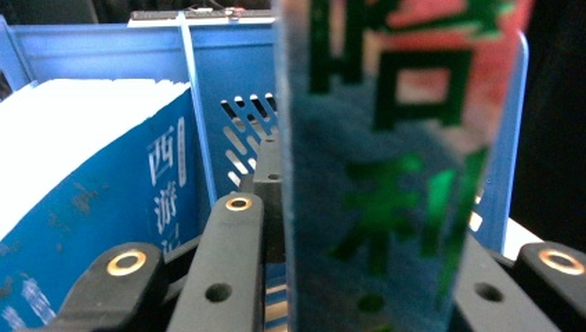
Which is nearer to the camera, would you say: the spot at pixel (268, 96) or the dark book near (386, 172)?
the dark book near (386, 172)
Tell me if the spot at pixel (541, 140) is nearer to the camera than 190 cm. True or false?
true
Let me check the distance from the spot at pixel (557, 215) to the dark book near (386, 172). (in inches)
approx. 49.7 in
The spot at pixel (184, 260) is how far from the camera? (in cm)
approx. 7.5 cm
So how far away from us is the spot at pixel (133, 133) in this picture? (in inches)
approx. 4.8 in
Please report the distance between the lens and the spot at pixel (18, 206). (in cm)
approx. 7.4 cm
